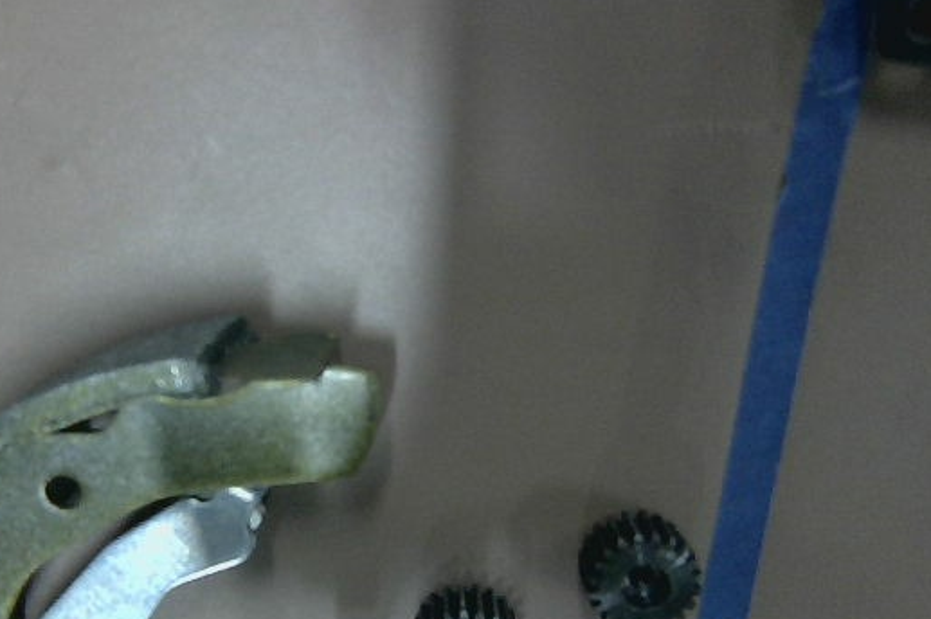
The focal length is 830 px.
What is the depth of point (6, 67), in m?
0.143
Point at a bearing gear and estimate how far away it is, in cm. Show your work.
Pixel: (640, 565)
Endpoints: (587, 595), (691, 550)
Size in pixels = √((691 − 587)² + (595 − 550)²) = 113 px
True size ≈ 2.1 cm
Distance = focal length × true size ÷ size in pixels = 830 × 2.1 ÷ 113 = 15.4 cm
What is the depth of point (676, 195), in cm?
14.8
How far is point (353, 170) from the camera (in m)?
0.147
